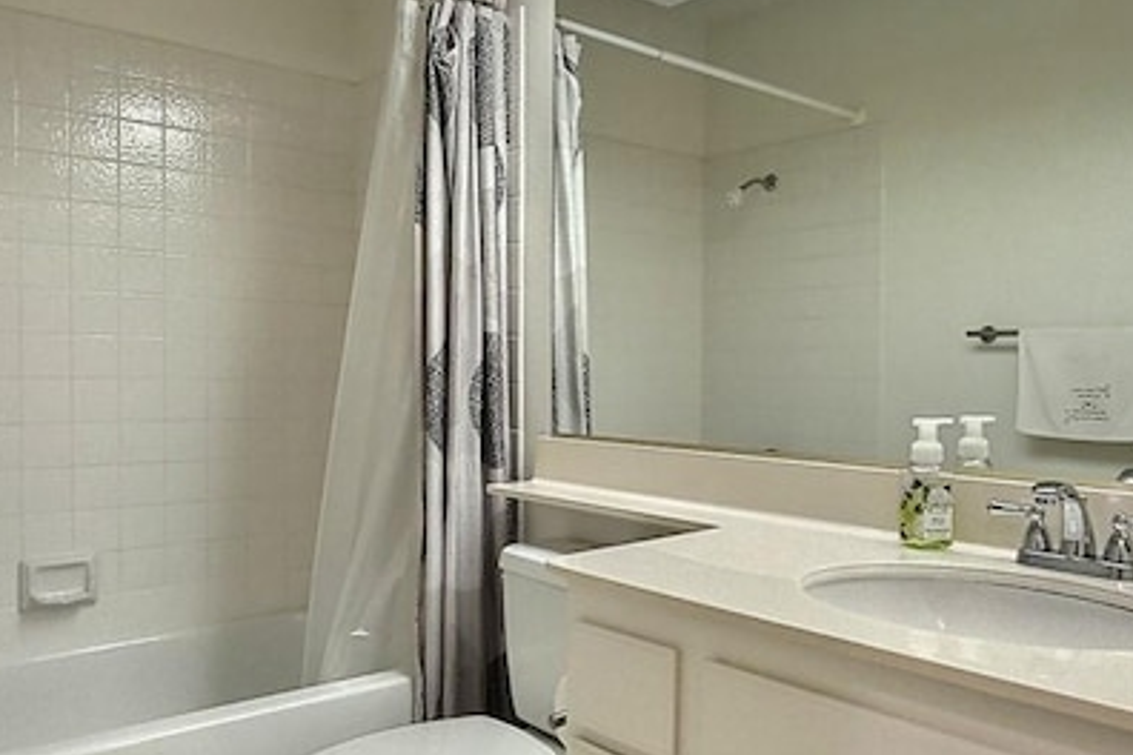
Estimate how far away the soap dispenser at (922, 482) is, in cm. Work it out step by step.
Endpoints: (926, 416), (926, 549)
True size ~ 19.5 cm
Size in pixels = 549 - 416 = 133 px
Focal length ~ 910 px
Distance from the camera = focal length * true size / size in pixels = 910 * 19.5 / 133 = 133.4 cm
